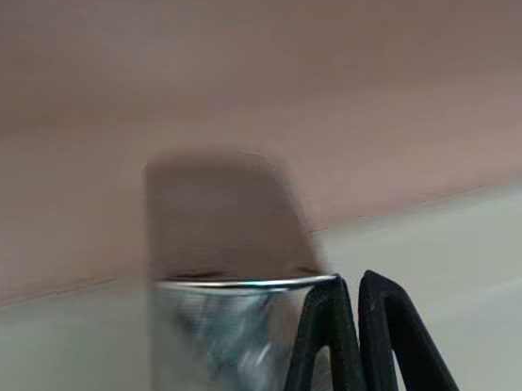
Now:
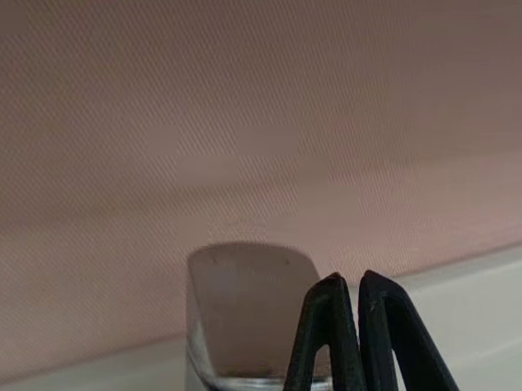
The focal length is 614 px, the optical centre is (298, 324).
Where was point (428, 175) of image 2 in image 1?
[413, 101]
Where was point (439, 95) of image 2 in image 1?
[423, 9]
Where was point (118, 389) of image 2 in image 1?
[84, 329]
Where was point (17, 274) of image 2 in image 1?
out of view
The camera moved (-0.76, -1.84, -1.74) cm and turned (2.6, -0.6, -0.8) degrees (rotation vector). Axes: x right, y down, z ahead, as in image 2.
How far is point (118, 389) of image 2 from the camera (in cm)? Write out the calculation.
In image 1: (84, 329)
Lens distortion: small
Without the rotation = (84, 329) rotated by (-2.6, 0.6, 0.8) degrees = (91, 354)
Shift in y = 354 − 389 = -35 px
Pixels from centre = 354 − 324 = 30 px
Depth = (focal length × move down − pixels from centre × move ahead) / shift = (614 × (-1.84) − 30 × (-1.74)) / (-35) = (-1129.76 − (-52.2)) / (-35) = -1077.56 / (-35) = 30.8 cm
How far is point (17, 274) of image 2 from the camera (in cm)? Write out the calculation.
In image 1: out of view, so can't triangulate
Estimated depth ≈ 25.3 cm
